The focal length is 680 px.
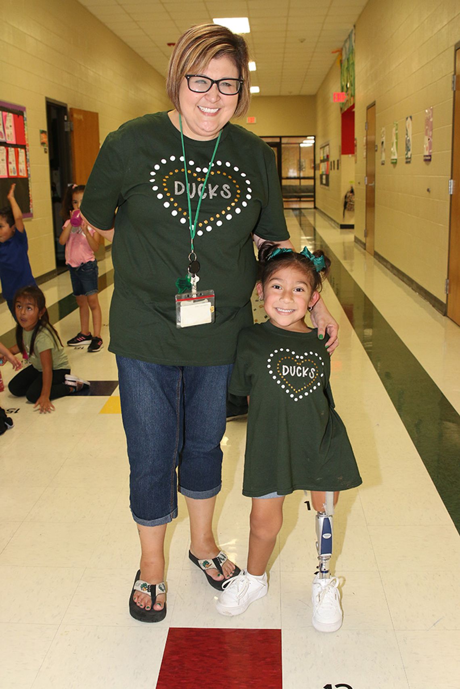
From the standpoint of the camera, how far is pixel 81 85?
31.2ft

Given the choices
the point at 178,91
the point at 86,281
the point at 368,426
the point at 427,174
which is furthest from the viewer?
the point at 427,174

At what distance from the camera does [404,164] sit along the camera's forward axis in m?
7.33

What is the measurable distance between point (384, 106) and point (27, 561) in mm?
7925

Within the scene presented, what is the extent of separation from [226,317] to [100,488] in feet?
3.80

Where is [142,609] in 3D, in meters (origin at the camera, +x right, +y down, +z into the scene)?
(-0.23, 0.69, 1.77)

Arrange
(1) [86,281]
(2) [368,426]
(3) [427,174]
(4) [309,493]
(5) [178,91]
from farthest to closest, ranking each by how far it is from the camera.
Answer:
(3) [427,174], (1) [86,281], (2) [368,426], (4) [309,493], (5) [178,91]

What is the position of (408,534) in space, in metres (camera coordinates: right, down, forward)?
(0.57, 0.61, 2.17)

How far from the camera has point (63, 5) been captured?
28.0ft

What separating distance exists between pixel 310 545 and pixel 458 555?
0.45 metres

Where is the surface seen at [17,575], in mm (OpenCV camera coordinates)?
(-615, 670, 1970)

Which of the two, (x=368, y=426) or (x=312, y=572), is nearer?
(x=312, y=572)

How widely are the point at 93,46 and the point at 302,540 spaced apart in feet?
31.6

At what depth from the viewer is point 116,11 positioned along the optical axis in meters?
9.77

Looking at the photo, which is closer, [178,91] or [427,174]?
[178,91]

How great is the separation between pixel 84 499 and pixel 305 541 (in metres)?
0.81

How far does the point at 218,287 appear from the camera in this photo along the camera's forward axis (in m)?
1.60

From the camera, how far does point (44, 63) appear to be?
7.91 meters

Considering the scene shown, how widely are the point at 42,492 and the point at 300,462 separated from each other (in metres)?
1.19

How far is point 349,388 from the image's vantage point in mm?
3645

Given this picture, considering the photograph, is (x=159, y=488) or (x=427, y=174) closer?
(x=159, y=488)

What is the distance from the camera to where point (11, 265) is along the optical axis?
420cm

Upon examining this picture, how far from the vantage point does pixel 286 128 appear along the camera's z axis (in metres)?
20.8
